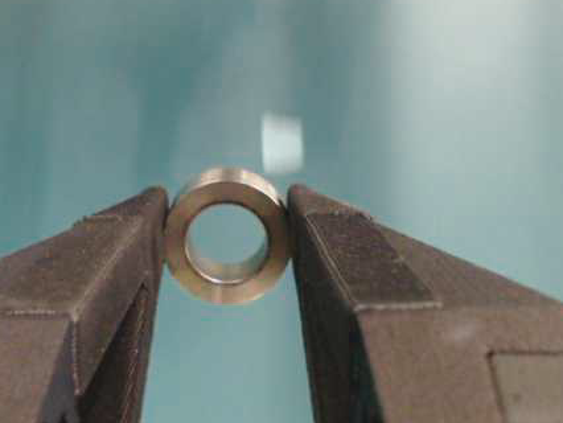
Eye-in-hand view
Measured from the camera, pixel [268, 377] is 214 millimetres away.
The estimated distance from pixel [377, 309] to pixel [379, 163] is 148 millimetres.
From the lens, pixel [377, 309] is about 83 millimetres away.
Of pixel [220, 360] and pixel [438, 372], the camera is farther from pixel [220, 360].
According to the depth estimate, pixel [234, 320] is 218 millimetres from the camera.
